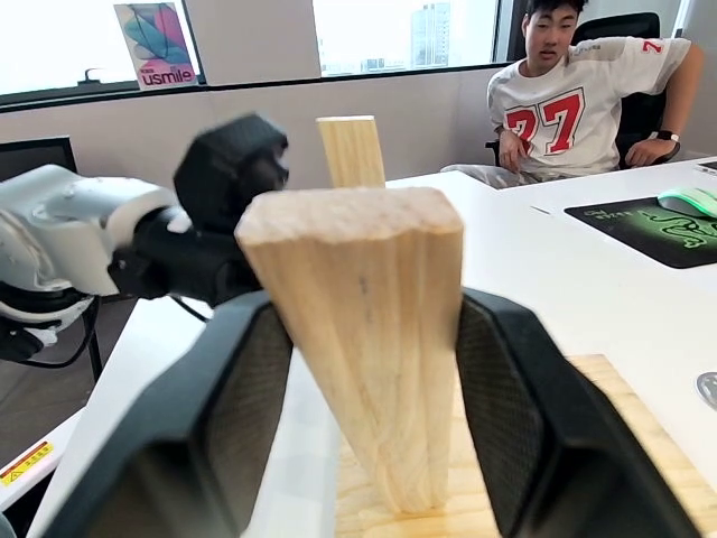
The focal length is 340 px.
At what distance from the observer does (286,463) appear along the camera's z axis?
26.0 centimetres

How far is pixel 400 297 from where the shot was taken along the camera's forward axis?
0.08 m

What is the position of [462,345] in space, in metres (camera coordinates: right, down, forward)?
(0.025, 0.016, 0.087)

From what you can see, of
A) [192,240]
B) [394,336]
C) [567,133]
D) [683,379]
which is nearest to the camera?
[394,336]

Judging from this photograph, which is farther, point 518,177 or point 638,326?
point 518,177

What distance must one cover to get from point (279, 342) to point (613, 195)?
85.3 cm

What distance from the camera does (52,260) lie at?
0.635 ft

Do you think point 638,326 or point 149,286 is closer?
point 149,286

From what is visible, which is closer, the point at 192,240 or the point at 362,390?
the point at 362,390

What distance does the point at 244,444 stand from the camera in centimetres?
6.7

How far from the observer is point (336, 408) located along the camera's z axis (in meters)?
0.11

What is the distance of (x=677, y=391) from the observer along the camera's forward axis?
29.4 centimetres

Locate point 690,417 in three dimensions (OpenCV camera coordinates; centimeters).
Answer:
(26.3, 10.8, 27.2)

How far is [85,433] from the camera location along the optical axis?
0.962ft

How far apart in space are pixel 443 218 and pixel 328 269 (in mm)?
27

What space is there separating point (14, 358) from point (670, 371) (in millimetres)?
554

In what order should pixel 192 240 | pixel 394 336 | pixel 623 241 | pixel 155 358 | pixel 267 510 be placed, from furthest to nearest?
pixel 623 241 > pixel 155 358 > pixel 267 510 > pixel 192 240 > pixel 394 336

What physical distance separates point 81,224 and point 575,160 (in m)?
1.56

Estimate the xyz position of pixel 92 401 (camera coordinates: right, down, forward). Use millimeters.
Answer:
(-258, 111, 321)

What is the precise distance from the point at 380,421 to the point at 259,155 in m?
0.11

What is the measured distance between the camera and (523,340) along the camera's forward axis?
67 mm

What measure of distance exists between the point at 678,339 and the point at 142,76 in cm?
178.0

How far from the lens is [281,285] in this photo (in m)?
0.08
